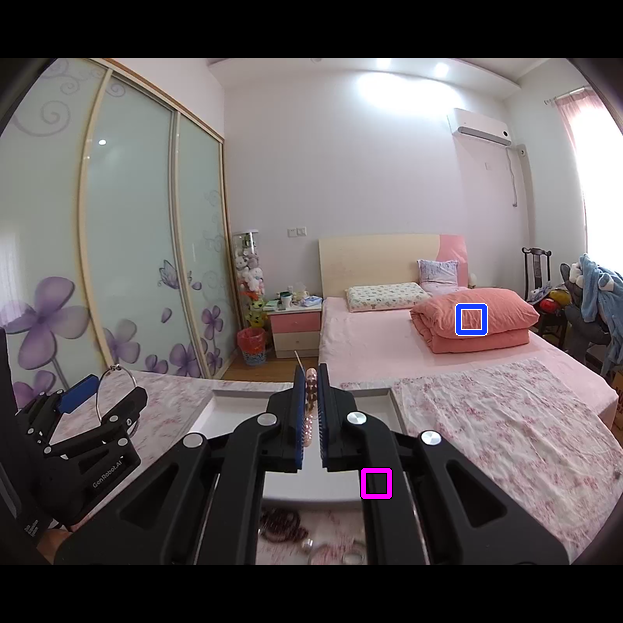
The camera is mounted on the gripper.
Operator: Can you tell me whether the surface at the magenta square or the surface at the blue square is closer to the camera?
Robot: surface at the magenta square
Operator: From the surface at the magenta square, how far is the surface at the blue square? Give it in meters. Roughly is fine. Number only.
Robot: 1.2
